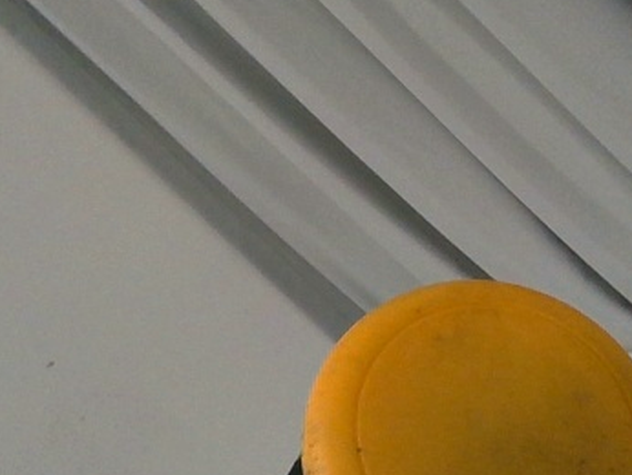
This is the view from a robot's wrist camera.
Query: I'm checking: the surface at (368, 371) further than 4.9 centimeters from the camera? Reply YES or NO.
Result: YES
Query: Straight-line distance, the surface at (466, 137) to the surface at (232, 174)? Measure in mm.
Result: Roughly 381 millimeters
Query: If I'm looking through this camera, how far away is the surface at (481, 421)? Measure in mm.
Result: Roughly 67 millimeters
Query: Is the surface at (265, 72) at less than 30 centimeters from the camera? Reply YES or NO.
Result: NO
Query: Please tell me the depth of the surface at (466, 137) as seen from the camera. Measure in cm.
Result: Roughly 58 centimeters
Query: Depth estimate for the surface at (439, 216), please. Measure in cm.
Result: Roughly 69 centimeters
